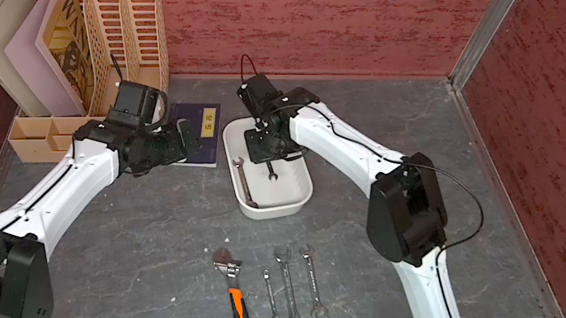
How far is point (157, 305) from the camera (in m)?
0.851
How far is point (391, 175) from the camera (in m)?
0.587
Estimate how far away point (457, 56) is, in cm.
122.0
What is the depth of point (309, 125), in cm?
68.0
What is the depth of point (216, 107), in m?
1.150
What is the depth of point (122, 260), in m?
0.907
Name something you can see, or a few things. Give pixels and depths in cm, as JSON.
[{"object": "medium silver combination wrench", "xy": [319, 311], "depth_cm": 84.4}, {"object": "small silver combination wrench", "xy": [275, 315], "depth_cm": 84.1}, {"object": "orange handled adjustable wrench", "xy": [224, 262], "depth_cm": 89.4}, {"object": "yellow patterned book", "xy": [69, 41], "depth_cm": 101.8}]
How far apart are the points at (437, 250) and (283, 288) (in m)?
0.351
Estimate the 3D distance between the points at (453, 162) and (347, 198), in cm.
28.6
